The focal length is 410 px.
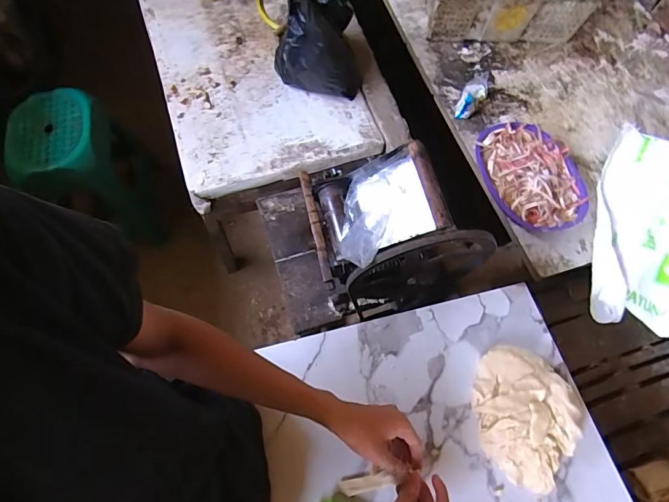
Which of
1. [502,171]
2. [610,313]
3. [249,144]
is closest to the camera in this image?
[610,313]

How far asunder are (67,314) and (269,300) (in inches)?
49.28

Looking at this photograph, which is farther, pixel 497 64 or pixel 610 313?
pixel 497 64

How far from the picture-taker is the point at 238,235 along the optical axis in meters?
1.590

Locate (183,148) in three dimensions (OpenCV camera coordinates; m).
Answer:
(-0.388, -0.263, 1.044)

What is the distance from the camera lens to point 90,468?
0.805 ft

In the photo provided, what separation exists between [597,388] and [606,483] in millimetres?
512

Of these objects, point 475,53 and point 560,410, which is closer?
point 560,410

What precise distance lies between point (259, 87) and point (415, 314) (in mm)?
788

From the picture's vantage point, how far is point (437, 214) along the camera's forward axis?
650 mm

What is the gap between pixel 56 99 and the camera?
1135 millimetres

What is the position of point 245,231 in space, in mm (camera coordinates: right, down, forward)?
(-348, -79, 1585)

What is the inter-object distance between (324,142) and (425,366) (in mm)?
661

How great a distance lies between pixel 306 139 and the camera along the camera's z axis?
1.088 m

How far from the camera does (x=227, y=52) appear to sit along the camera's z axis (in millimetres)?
1196

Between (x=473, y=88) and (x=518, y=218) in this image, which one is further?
(x=473, y=88)

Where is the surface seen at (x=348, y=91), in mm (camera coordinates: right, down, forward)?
(36, -436, 1128)

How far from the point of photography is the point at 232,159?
1062 millimetres

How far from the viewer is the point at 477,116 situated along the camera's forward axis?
111.7 cm

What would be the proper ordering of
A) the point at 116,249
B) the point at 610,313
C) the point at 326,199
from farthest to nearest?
the point at 610,313 → the point at 326,199 → the point at 116,249

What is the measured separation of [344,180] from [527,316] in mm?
388

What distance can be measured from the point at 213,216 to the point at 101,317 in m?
0.875

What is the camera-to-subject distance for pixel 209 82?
1.136 metres
